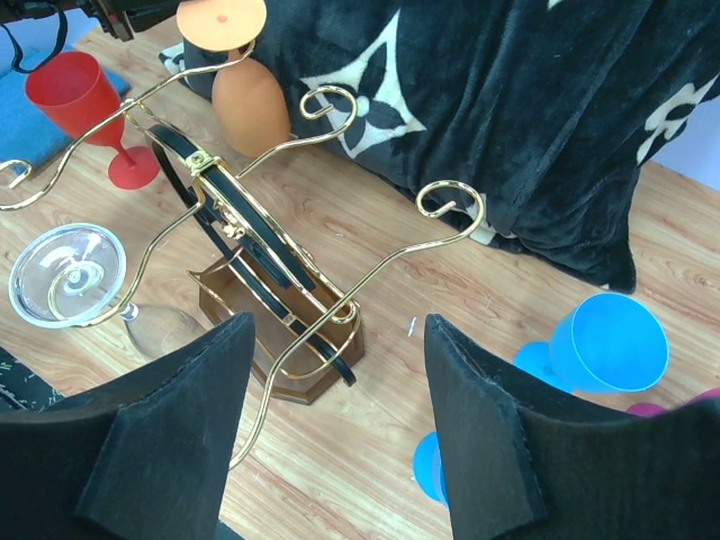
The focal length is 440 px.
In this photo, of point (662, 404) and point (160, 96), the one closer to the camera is point (662, 404).
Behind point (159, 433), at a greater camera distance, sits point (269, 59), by 40.8 centimeters.
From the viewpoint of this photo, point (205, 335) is 11.9 centimeters away.
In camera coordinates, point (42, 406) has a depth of 52.2 centimeters.
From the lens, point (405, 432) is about 49.6 centimeters away.
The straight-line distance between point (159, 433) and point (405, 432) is 45.7 centimeters.
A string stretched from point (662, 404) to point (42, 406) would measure 73.8 centimeters.
